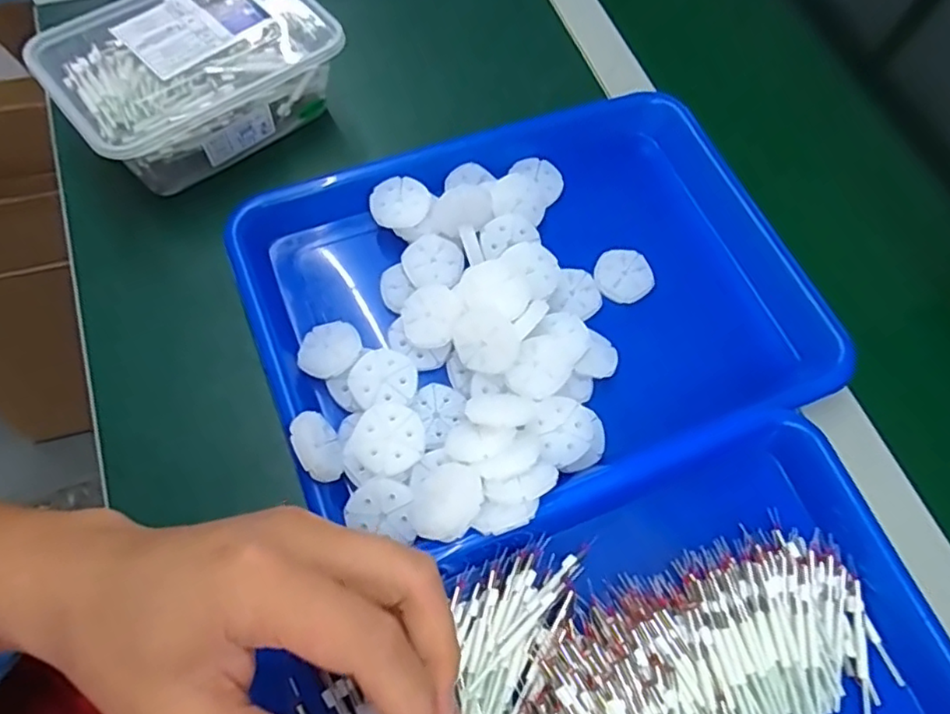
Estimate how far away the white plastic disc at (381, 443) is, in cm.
32.9
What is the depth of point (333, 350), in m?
0.358
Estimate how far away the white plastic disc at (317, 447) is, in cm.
32.0
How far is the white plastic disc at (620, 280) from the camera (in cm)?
40.4
